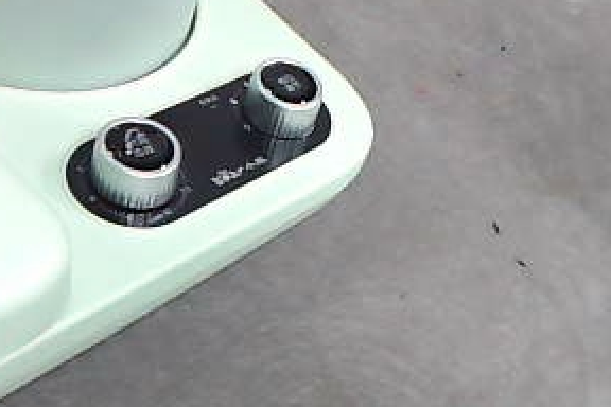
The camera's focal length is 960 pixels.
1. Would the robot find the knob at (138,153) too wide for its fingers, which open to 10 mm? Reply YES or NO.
YES
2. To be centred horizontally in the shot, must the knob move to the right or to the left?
right
